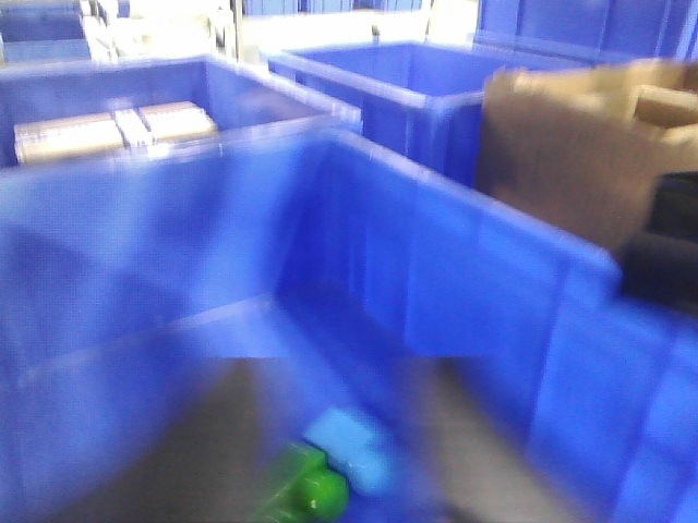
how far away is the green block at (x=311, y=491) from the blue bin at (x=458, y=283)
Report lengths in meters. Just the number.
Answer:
0.172
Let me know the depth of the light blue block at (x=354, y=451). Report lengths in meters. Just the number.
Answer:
0.346
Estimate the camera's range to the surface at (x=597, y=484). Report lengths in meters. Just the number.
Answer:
0.329
